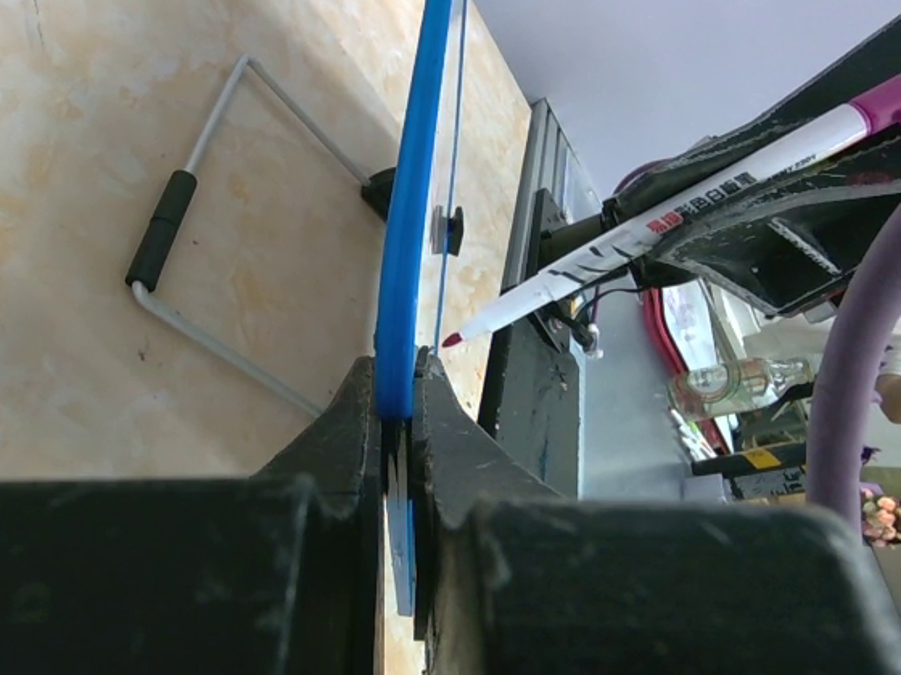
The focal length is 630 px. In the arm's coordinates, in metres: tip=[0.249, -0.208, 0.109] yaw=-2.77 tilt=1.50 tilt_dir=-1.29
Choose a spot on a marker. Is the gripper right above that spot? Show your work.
Marker: pixel (874, 111)
Spot straight below the gripper: (152, 458)
Gap right in the image ≈ 0.059 m
Gap up in the image ≈ 0.064 m
Image right, in the arm's axes = (cos(yaw), sin(yaw)) = (cos(-2.77), sin(-2.77)) = (-0.932, -0.363)
Image up, in the arm's axes = (-sin(yaw), cos(yaw)) = (0.363, -0.932)
Move = gap right × image right + gap up × image up = 0.059 × (-0.932, -0.363) + 0.064 × (0.363, -0.932) = (-0.032, -0.081) m
Target = tip + move = (0.249, -0.208) + (-0.032, -0.081) = (0.217, -0.289) m
Length of the move = √((-0.032)² + (-0.081)²) = 0.087 m
Lined up (within 0.02 m)? 0.087 ≥ 0.02, so no
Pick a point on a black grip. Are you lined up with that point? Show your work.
Black grip: pixel (148, 264)
Spot straight below the gripper: (152, 458)
Gap right in the image ≈ -0.022 m
Gap up in the image ≈ 0.063 m
Image right, in the arm's axes = (cos(yaw), sin(yaw)) = (cos(-2.77), sin(-2.77)) = (-0.932, -0.363)
Image up, in the arm's axes = (-sin(yaw), cos(yaw)) = (0.363, -0.932)
Move = gap right × image right + gap up × image up = -0.022 × (-0.932, -0.363) + 0.063 × (0.363, -0.932) = (0.043, -0.051) m
Target = tip + move = (0.249, -0.208) + (0.043, -0.051) = (0.292, -0.259) m
Length of the move = √(0.043² + (-0.051)²) = 0.067 m
Lined up (within 0.02 m)? 0.067 ≥ 0.02, so no
